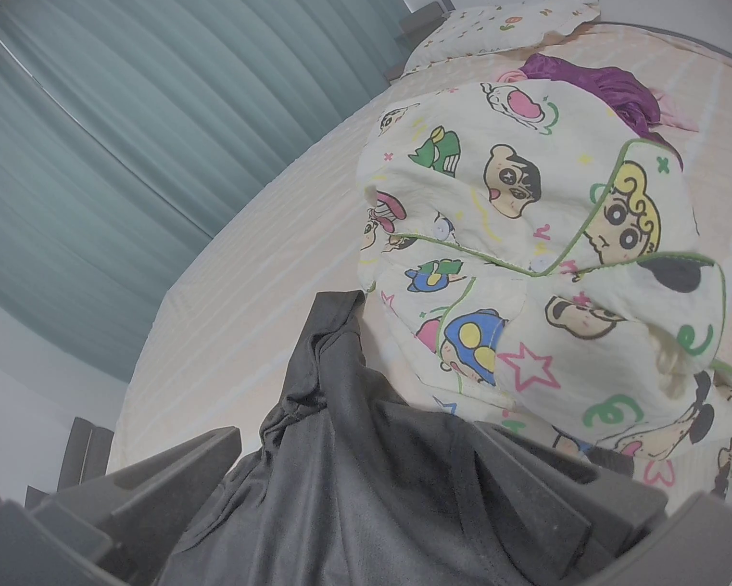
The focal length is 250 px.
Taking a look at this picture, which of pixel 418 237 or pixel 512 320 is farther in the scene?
pixel 418 237

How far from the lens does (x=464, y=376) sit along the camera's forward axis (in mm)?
122

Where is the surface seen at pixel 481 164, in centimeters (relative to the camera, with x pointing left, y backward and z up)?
(-7.3, -14.0, 8.0)

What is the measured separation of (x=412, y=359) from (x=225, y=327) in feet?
1.136

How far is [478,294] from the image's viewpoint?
0.136 meters

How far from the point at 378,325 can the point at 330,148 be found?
2.291 ft

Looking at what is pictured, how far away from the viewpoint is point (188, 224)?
1173mm

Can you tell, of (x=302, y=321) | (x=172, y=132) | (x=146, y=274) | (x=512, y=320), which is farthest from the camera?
(x=146, y=274)

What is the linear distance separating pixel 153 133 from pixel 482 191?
4.956 feet

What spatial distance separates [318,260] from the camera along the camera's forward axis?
1.079 feet

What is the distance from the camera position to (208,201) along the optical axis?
1161 millimetres

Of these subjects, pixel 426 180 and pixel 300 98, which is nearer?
pixel 426 180

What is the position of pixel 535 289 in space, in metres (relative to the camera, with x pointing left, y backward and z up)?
(-0.084, -0.110, 0.002)

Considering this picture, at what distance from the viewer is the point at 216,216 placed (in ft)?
4.010

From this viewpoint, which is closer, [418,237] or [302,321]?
[418,237]

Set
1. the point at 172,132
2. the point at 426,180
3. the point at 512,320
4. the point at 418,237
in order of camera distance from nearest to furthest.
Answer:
the point at 512,320, the point at 426,180, the point at 418,237, the point at 172,132

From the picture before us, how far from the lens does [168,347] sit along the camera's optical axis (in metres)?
0.537

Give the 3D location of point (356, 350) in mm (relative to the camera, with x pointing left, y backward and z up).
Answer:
(6, -158, -37)

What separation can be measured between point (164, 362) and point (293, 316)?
48.4 cm

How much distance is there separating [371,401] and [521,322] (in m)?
0.091

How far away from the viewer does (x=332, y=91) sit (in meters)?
1.086

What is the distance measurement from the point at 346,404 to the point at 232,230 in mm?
909

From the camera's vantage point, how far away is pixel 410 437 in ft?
0.382
